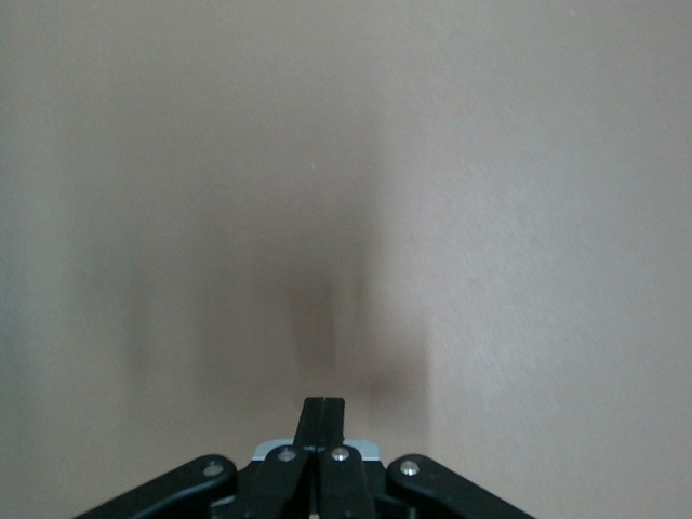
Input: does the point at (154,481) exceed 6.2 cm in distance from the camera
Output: yes
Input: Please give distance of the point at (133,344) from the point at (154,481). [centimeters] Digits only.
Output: 8.3
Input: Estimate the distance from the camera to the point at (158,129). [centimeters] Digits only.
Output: 16.8
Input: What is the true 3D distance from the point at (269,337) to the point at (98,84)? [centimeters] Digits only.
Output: 12.4
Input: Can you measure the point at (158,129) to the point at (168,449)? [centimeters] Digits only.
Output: 13.2
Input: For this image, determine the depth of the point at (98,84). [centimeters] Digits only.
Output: 16.9
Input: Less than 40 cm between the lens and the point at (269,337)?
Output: yes
